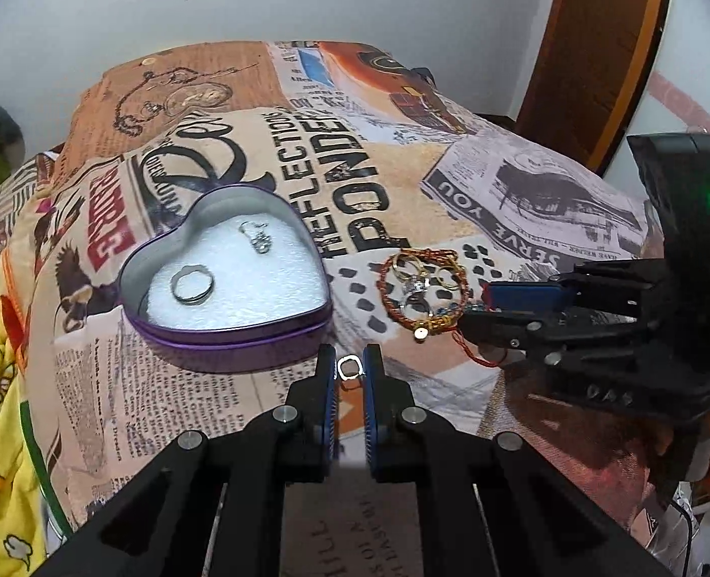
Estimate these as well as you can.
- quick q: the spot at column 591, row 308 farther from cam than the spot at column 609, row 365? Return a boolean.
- True
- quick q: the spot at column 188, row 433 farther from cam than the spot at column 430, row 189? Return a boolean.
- False
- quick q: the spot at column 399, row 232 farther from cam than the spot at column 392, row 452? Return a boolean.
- True
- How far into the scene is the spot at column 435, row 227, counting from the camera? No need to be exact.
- 22 cm
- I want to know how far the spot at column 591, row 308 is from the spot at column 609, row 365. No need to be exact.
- 8 cm
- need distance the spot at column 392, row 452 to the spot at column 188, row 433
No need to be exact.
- 5 cm
